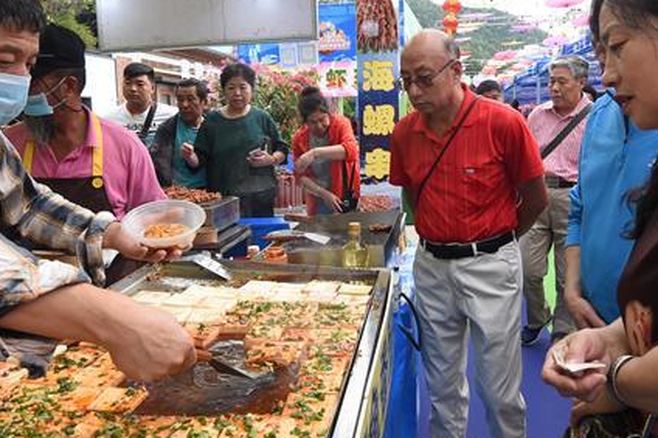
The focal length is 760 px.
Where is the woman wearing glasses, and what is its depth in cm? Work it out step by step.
Pixel: (241, 146)
Edges: (228, 64), (250, 216)
Span in pixels = √((250 − 228)² + (216 − 64)²) = 154 px
Physical span ≈ 70.8 cm
Distance from the camera = focal length × physical span ÷ span in pixels = 760 × 70.8 ÷ 154 = 349.4 cm
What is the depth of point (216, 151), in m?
3.48
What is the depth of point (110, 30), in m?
4.55
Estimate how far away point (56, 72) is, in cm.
194.8
